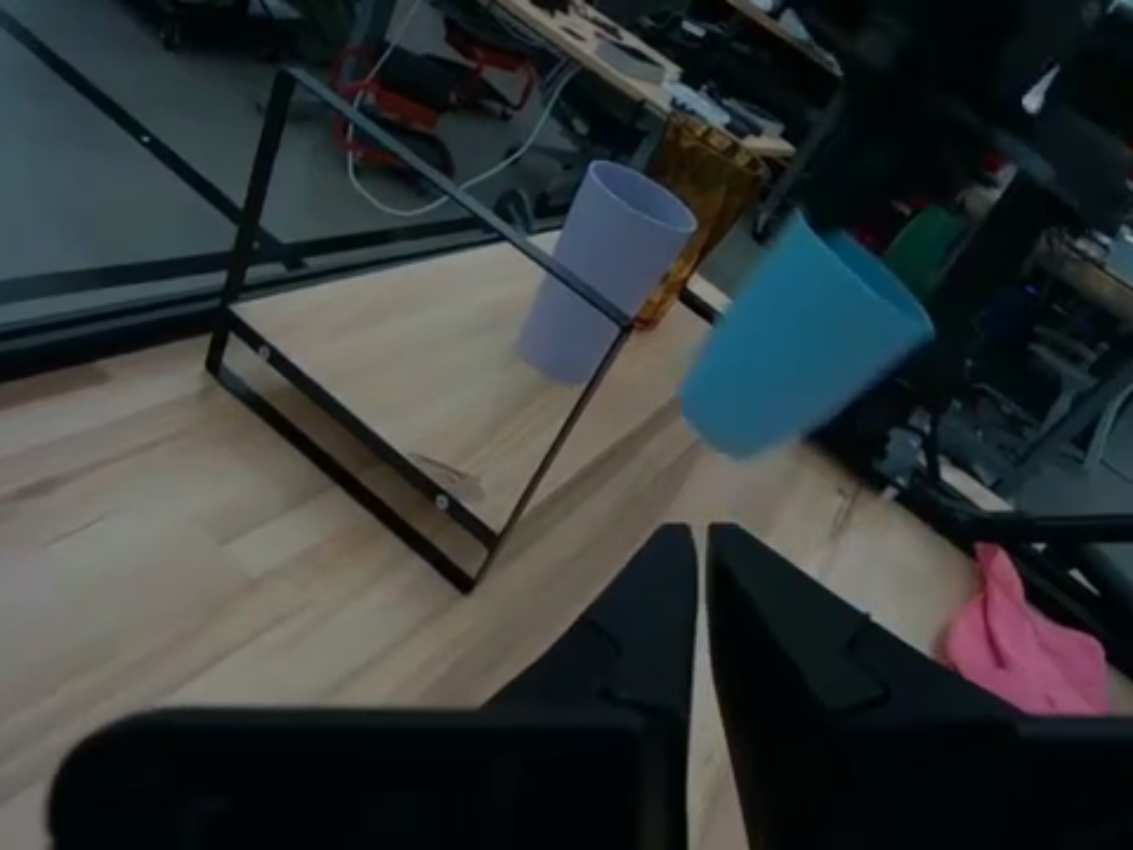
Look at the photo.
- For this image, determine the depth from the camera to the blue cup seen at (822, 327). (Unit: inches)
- About 12 inches
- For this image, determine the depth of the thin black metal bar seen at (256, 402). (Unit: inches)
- About 17 inches
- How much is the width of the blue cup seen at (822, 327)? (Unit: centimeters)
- About 6 centimeters
